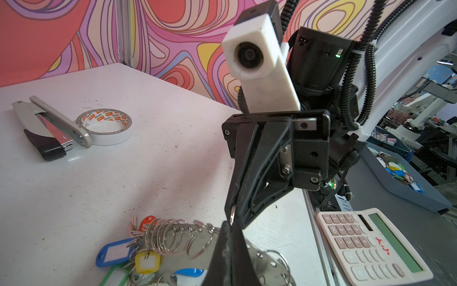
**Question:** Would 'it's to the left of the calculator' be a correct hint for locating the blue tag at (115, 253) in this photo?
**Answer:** yes

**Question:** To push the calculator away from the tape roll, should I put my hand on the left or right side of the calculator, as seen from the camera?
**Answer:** left

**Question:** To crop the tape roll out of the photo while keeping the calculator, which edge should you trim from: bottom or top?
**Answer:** top

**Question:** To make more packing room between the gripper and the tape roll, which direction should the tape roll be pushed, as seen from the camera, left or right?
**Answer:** left

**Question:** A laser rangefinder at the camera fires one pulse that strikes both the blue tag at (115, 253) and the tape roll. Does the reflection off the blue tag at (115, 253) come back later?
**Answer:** no

